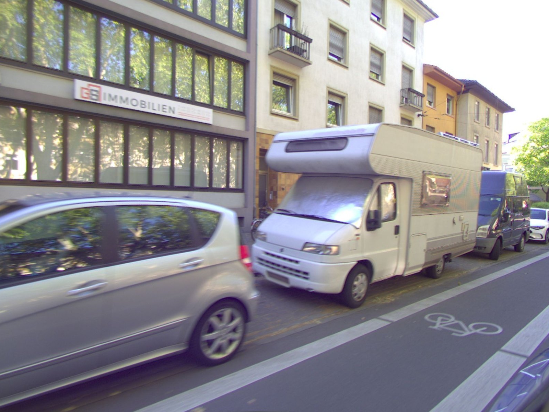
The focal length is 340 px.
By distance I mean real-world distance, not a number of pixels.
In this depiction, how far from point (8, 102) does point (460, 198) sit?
10.7 m

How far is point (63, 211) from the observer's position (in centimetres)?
242

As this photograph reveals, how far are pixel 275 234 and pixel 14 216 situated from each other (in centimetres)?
382

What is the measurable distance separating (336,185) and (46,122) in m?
7.80

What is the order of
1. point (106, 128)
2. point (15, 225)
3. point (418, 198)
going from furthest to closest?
point (106, 128) → point (418, 198) → point (15, 225)

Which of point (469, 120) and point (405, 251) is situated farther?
point (469, 120)

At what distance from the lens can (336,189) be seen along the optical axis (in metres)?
6.02

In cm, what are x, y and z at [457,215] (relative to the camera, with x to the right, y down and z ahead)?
(398, 19, 763)

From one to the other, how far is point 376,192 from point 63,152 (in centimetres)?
799

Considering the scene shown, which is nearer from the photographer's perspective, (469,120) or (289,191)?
(289,191)

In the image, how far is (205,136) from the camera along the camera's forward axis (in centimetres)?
1204

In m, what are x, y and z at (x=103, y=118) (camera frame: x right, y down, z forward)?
(-4.85, -2.37, 9.37)

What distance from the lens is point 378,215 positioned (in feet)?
17.6

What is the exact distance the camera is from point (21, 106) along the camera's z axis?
8.10 metres

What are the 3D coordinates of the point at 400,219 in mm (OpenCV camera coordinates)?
(2155, 223, 5967)

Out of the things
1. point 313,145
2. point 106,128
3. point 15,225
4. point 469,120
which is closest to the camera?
point 15,225

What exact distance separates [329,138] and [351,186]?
35.7 inches

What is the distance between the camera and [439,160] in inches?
260

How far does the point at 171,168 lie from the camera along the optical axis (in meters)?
10.9

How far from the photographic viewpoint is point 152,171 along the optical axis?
10.4 meters

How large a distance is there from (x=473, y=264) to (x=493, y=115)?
85.8 feet

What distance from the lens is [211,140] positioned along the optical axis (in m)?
11.9

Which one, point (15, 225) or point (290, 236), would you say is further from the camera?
point (290, 236)
